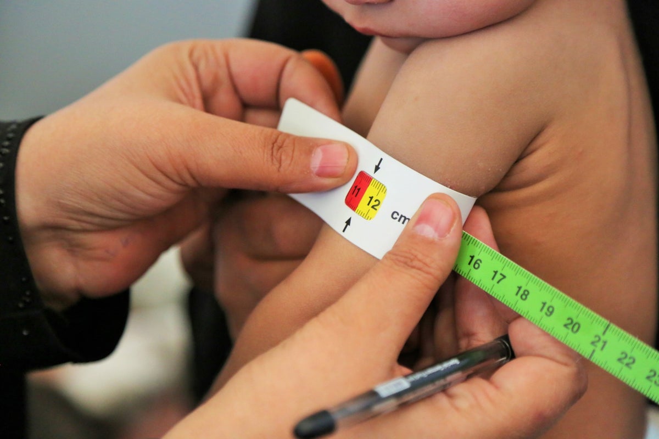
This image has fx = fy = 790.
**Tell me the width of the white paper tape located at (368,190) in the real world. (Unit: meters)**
0.032 meters

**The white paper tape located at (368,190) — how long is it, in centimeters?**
7.3 centimeters

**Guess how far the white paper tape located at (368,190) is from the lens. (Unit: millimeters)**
275 millimeters

